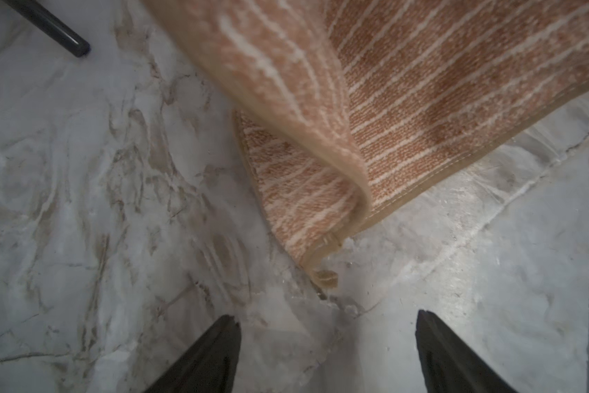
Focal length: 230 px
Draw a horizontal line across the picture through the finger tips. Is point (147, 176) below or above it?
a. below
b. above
b
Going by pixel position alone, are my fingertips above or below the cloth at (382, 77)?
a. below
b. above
a
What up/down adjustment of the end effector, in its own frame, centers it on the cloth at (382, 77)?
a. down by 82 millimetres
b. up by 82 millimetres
b
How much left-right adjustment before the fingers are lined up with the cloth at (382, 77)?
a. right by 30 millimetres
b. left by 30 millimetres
a
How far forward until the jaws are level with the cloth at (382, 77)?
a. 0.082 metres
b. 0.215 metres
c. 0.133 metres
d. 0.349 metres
a
